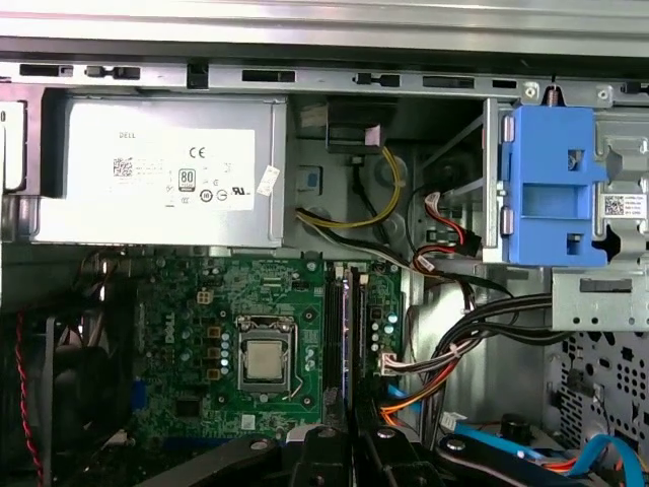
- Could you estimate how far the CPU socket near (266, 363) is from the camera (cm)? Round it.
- 34 centimetres
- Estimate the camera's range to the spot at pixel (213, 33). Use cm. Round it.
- 20 centimetres
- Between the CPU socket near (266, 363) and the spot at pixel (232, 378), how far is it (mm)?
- 34 millimetres
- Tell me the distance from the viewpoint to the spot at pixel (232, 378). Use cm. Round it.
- 35 centimetres
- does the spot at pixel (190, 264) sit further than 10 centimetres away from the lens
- Yep
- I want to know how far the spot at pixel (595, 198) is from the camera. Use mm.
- 209 millimetres
